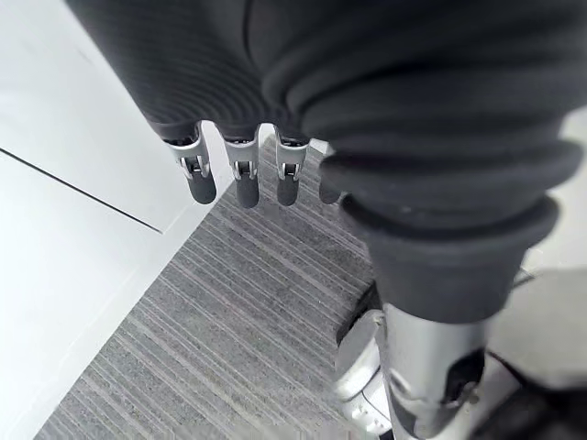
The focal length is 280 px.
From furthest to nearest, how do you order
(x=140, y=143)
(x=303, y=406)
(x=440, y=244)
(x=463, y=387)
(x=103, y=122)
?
(x=303, y=406)
(x=140, y=143)
(x=103, y=122)
(x=463, y=387)
(x=440, y=244)

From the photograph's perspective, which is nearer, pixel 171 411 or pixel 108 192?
pixel 108 192

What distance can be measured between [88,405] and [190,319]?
0.287 meters

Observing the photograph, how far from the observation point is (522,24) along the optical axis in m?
0.042

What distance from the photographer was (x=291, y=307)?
0.648m

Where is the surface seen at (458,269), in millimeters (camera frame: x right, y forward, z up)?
(35, 62, -9)

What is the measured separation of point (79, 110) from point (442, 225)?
403mm

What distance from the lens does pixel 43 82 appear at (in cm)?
27.0

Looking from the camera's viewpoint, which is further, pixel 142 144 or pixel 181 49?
pixel 142 144

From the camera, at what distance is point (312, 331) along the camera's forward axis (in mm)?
634

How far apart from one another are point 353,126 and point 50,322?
2.121 ft

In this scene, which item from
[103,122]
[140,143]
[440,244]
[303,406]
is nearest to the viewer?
[440,244]

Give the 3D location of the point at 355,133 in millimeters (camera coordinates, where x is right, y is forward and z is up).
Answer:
(12, 61, 21)

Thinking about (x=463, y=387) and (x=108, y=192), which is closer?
(x=463, y=387)

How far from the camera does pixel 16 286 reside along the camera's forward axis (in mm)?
386

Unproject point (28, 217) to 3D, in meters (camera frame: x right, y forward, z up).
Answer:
(-0.338, 0.342, 0.012)

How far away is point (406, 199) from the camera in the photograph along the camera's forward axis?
0.059 m

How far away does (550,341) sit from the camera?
4.93 inches

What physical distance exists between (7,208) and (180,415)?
0.530m

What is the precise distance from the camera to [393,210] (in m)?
0.063

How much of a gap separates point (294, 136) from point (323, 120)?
7.6 centimetres

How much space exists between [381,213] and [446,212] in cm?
1.3

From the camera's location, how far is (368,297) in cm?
61.6
